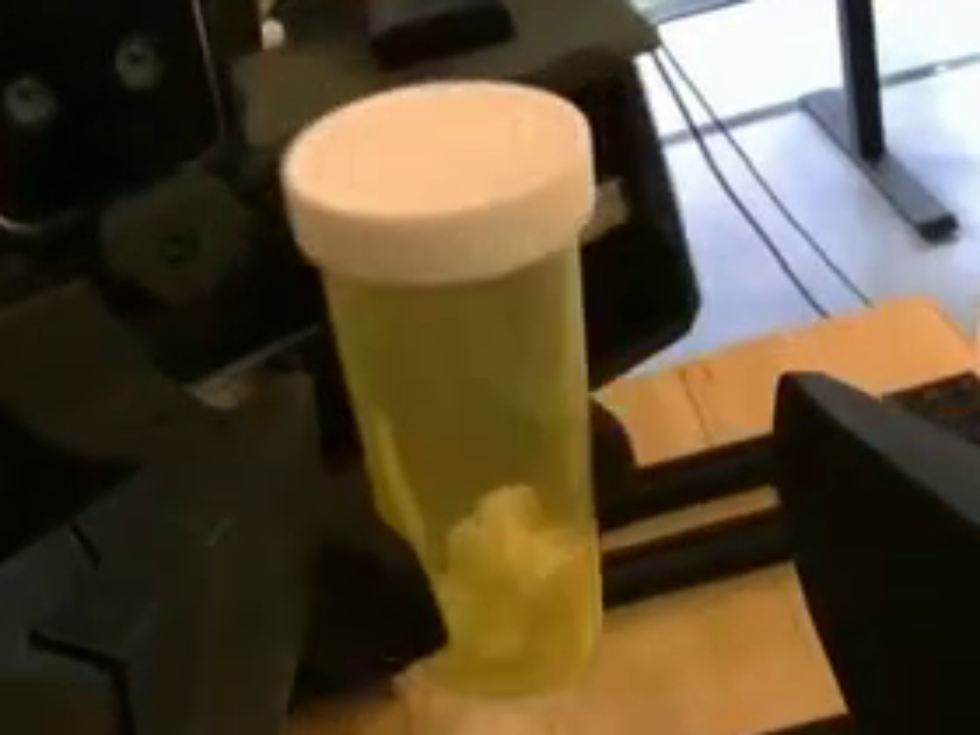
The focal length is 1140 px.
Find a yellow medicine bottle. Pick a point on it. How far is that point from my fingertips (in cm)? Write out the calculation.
Where the fingertips would meet: at (565, 419), depth: about 10.9 cm
Yellow medicine bottle: at (439, 176), depth: about 9.8 cm
Forward = object depth - fingertip depth = 9.8 - 10.9 = -1.1 cm
Right of the fingertips: about -1.2 cm
Down from the fingertips: about -2.3 cm
Straight-line distance = sqrt(forward^2 + right^2 + down^2) = sqrt((-1.1)^2 + (-1.2)^2 + (-2.3)^2) = 2.8 cm
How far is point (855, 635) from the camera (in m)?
0.089
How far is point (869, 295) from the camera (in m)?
2.165
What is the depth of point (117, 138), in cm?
19.0
